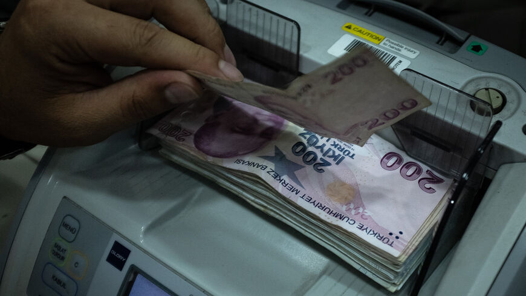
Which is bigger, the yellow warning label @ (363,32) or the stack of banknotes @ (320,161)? stack of banknotes
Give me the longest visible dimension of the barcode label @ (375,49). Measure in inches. 1.7
